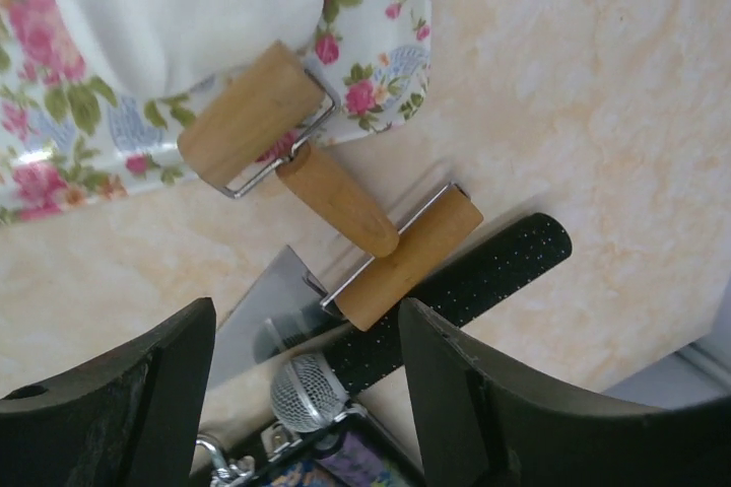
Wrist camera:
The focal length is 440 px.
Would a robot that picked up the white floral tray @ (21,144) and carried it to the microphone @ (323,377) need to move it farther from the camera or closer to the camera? farther
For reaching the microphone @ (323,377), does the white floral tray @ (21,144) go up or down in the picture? down
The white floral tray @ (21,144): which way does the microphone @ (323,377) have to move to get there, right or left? left
